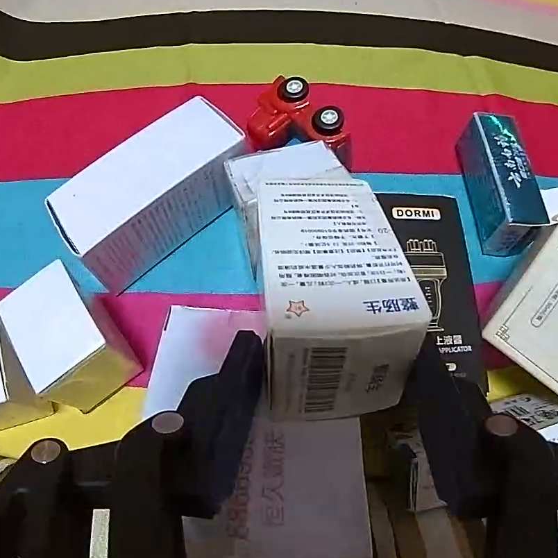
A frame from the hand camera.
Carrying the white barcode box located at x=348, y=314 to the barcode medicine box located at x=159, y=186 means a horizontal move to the left in the frame.
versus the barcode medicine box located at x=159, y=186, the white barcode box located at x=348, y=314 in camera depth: closer
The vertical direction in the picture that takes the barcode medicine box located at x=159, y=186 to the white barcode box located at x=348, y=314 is down.
